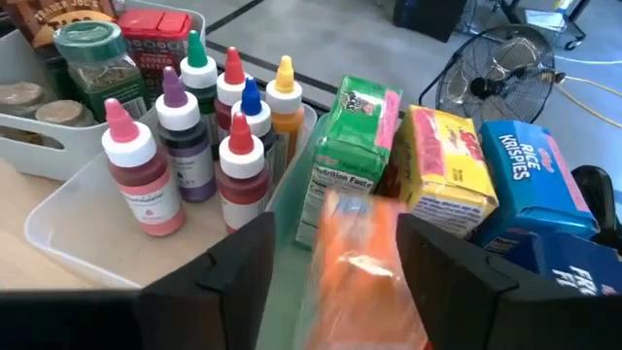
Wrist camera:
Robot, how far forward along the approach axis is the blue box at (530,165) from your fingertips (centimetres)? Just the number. 6.3
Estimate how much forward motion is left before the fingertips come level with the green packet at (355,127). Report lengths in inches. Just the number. 3.1
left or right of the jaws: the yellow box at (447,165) right
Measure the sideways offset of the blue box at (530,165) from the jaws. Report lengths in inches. 4.3 right
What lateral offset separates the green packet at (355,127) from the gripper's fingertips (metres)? 0.015 right
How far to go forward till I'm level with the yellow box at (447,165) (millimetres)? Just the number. 58
